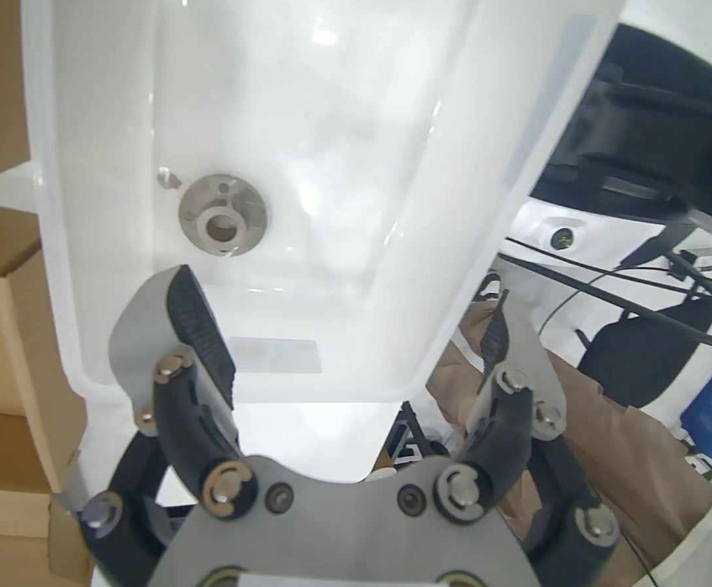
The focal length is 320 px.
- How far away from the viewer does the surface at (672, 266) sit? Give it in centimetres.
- Close to 154.9 centimetres.
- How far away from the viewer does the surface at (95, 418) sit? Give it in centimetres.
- Close to 27.0 centimetres.
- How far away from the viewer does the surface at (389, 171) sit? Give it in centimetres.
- Close to 22.7 centimetres.
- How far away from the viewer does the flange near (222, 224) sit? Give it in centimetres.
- Close to 20.1 centimetres.
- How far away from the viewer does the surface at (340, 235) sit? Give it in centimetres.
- Close to 24.4 centimetres.
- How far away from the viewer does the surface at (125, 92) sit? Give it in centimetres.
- Close to 14.5 centimetres.
